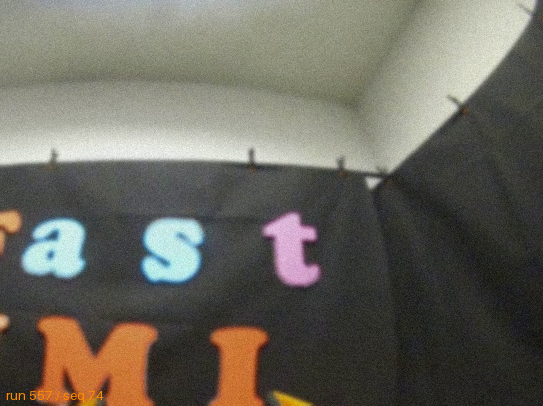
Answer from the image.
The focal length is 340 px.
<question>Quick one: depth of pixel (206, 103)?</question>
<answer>~2.95 metres</answer>
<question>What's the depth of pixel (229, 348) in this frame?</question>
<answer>~0.84 metres</answer>
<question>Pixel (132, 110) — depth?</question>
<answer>~2.58 metres</answer>
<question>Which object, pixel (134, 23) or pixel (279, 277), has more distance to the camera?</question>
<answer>Pixel (134, 23)</answer>
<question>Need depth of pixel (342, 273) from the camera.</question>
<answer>~1.11 metres</answer>
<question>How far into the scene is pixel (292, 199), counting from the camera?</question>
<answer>~1.26 metres</answer>
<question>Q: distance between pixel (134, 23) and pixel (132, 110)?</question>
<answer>~0.94 metres</answer>
